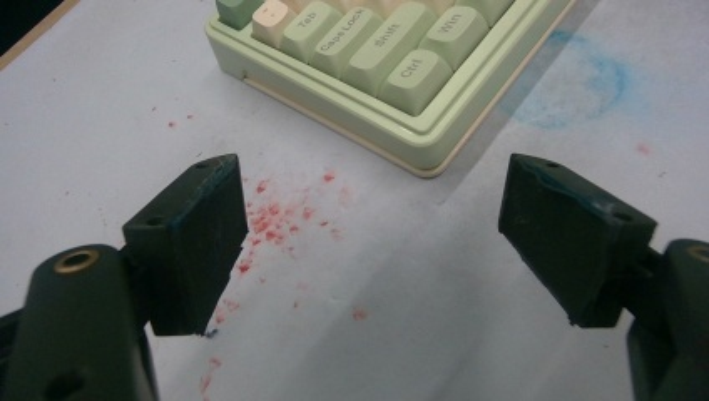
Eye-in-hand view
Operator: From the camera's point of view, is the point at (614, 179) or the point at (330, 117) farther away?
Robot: the point at (330, 117)
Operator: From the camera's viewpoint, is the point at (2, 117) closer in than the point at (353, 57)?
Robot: no
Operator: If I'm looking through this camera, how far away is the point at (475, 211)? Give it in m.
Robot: 0.127 m
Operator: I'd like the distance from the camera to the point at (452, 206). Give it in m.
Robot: 0.131 m
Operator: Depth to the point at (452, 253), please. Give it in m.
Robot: 0.123 m
